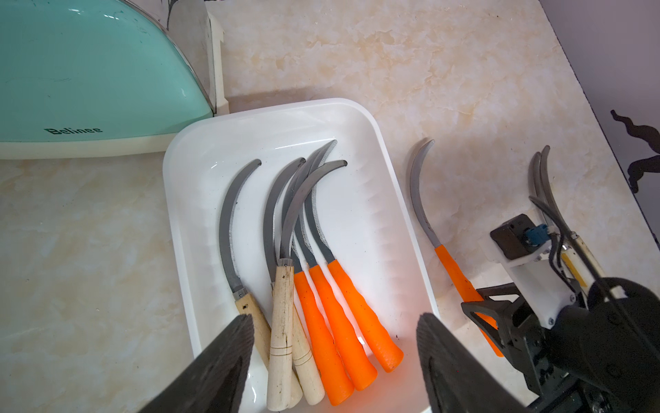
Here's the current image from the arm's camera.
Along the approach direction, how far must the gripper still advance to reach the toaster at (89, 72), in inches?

5.3 in

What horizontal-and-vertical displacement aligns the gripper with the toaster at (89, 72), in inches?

left: 7.3 in, up: 3.5 in

